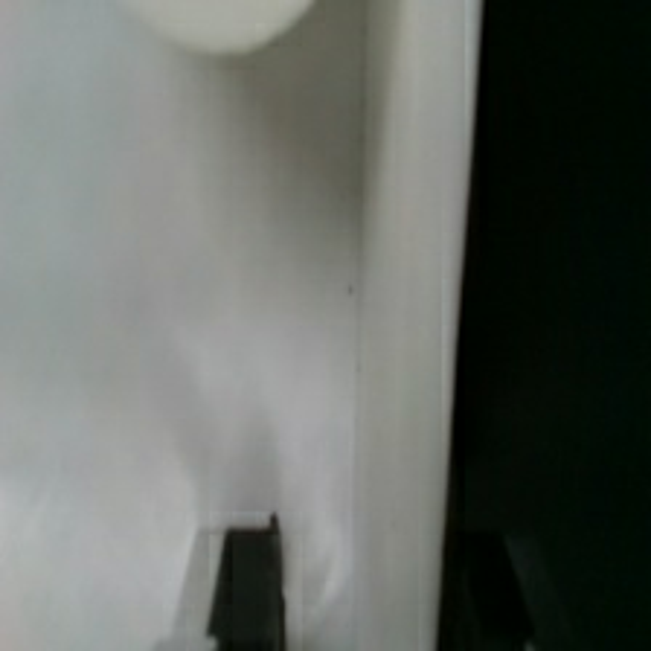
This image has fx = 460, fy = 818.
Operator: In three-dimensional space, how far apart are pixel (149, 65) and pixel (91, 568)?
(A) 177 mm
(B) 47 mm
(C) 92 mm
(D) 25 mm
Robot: B
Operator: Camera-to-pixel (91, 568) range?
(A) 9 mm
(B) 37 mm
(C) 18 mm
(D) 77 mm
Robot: D
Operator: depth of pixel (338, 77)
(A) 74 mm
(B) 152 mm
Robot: A
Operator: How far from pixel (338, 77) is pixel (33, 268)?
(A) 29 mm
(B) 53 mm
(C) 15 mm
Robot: B
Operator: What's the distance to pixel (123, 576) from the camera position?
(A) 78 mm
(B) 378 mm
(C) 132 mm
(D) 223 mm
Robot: A
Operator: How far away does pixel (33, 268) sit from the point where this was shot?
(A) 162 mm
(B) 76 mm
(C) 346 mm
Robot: B
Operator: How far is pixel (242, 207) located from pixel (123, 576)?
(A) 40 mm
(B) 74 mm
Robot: A
